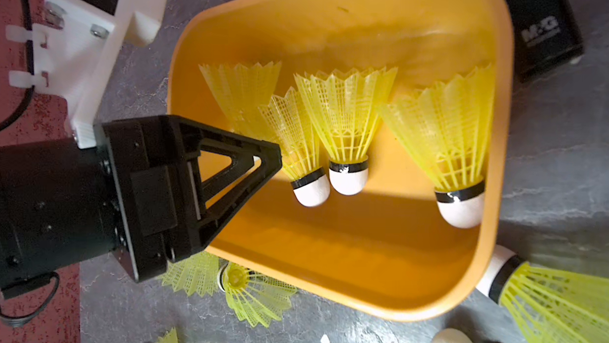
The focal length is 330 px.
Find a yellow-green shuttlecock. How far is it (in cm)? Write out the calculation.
Pixel: (258, 295)
Opposite edges: (218, 284), (283, 311)
Size in pixels = √((283 - 218)² + (311 - 284)²) = 70 px
True size ≈ 6.1 cm
Depth = focal length × true size / size in pixels = 330 × 6.1 / 70 = 28.8 cm
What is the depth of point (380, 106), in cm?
17.6
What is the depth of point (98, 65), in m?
0.151
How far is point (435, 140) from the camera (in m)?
0.165
